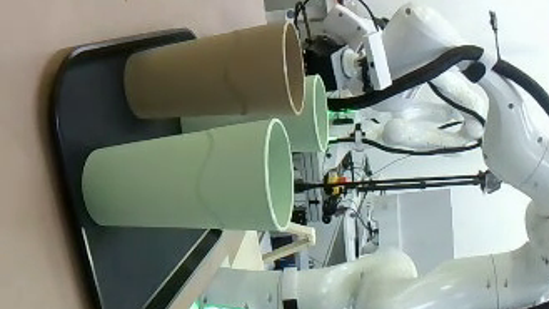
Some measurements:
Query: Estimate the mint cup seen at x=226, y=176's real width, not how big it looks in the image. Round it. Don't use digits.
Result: three inches
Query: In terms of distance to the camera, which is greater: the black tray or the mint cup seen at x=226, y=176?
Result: the black tray
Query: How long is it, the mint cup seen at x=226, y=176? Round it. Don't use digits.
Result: seven inches
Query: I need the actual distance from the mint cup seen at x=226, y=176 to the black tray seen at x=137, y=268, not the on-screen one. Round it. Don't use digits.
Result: nine inches
